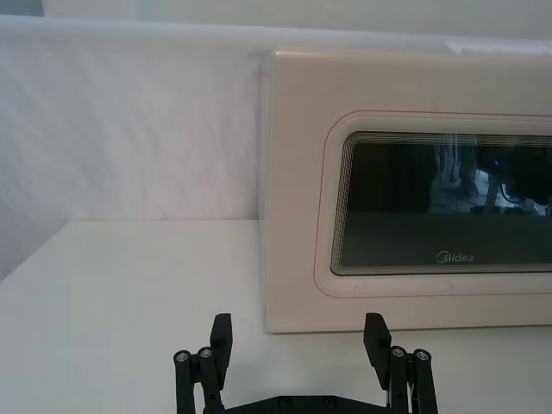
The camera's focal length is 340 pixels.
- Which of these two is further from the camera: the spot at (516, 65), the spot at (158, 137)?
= spot at (158, 137)
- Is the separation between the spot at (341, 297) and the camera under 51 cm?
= yes
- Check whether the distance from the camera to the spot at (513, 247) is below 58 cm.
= yes
